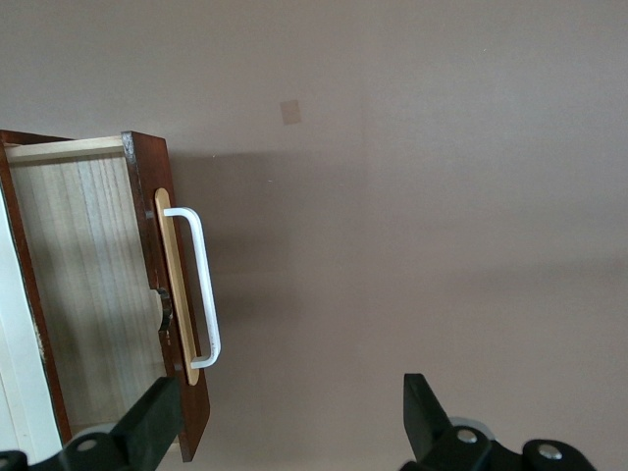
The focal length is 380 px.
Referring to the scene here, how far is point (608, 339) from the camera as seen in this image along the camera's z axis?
55.6 centimetres

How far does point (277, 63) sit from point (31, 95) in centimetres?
32.2

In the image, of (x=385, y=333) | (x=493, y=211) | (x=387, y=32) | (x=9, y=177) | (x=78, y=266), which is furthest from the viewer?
(x=385, y=333)

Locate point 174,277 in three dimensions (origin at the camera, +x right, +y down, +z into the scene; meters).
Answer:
(-0.144, 0.037, 0.384)

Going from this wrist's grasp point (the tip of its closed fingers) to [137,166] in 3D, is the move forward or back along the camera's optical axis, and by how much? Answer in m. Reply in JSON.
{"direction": "forward", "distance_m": 0.166}

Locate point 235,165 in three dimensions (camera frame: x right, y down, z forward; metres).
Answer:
(-0.109, -0.101, 0.507)

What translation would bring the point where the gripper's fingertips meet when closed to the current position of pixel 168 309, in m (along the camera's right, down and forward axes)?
(-0.135, 0.016, 0.211)

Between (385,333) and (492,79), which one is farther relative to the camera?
(385,333)

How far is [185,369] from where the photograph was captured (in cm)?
40.0

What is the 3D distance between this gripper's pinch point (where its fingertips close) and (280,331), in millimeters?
403

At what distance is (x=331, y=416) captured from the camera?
0.586 meters

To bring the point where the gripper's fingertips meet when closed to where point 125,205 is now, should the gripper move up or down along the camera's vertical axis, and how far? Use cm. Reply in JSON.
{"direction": "up", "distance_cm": 8.8}

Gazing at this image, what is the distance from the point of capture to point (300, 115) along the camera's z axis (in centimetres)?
49.3

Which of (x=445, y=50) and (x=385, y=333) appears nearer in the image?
(x=445, y=50)

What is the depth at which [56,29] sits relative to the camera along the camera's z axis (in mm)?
476

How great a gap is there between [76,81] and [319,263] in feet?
1.300

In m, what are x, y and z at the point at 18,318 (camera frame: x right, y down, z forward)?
(-0.251, 0.065, 0.318)

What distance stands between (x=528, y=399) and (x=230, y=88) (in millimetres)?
625

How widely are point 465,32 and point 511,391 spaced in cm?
51.1

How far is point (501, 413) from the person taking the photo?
58.4 centimetres

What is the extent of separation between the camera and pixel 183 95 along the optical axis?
1.607 ft

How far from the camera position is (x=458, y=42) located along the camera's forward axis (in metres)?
0.474

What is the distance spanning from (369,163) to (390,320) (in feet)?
0.742

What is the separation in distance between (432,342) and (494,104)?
0.339 metres

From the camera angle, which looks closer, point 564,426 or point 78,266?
point 78,266

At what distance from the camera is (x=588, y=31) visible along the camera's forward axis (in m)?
0.471

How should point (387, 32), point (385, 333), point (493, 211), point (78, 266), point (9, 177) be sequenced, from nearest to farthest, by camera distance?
point (9, 177)
point (78, 266)
point (387, 32)
point (493, 211)
point (385, 333)
